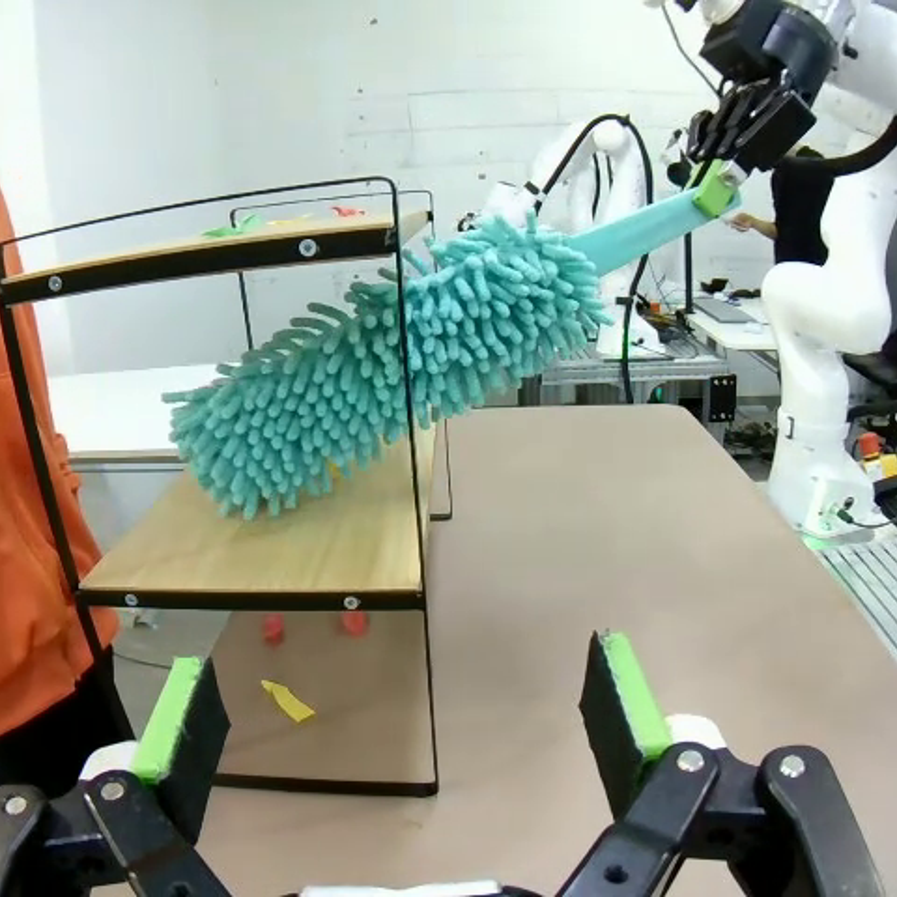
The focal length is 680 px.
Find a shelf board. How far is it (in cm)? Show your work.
Location: (350, 541)
Opposite edges: (93, 568), (413, 519)
Size in pixels = √((413 − 93)² + (568 − 519)²) = 324 px
Physical size ≈ 19.8 cm
Depth = focal length × physical size ÷ size in pixels = 680 × 19.8 ÷ 324 = 41.6 cm
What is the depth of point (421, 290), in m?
0.39
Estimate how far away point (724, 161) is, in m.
0.38
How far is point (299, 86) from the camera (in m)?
3.23
